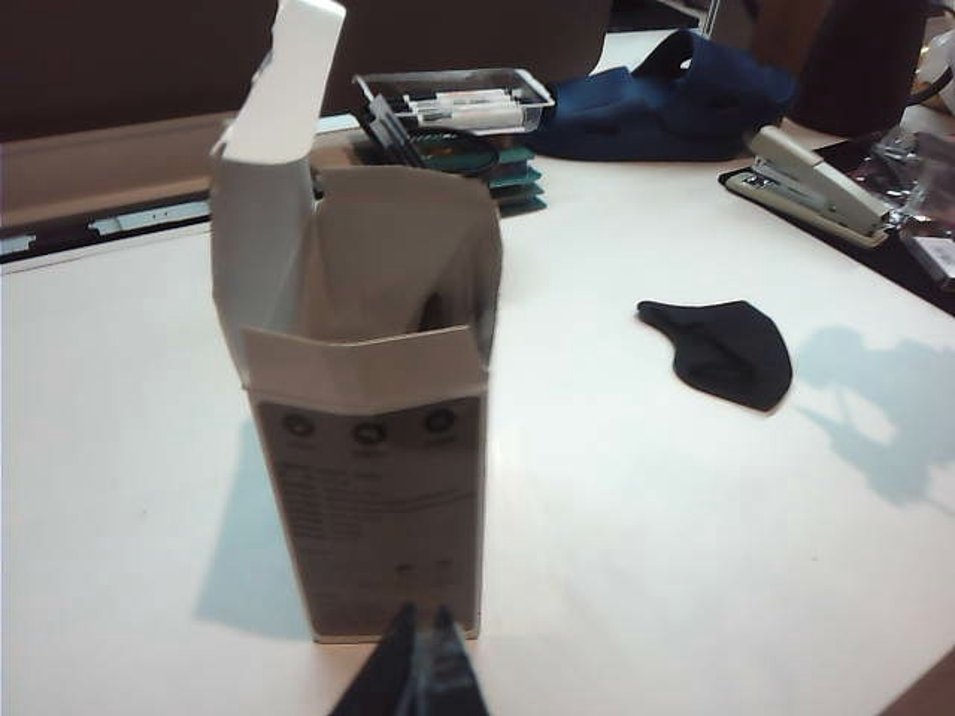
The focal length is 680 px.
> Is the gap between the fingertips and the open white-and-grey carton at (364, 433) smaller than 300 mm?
yes
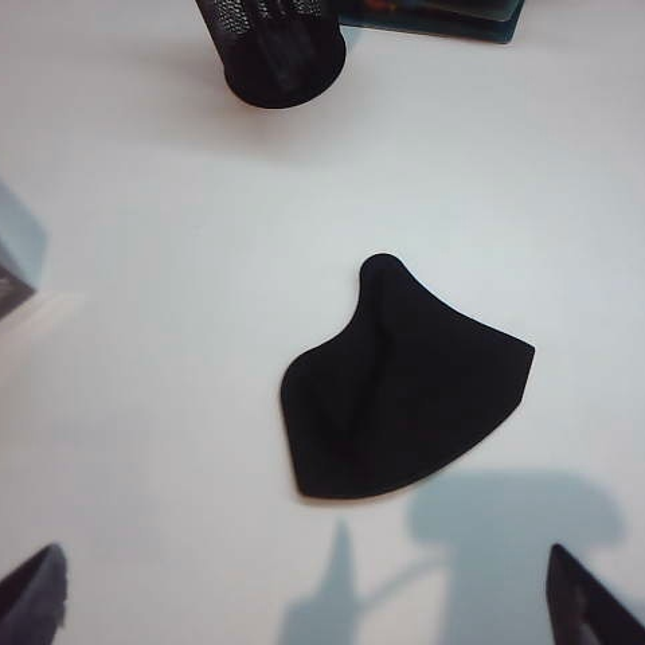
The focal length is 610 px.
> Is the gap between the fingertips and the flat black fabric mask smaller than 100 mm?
no
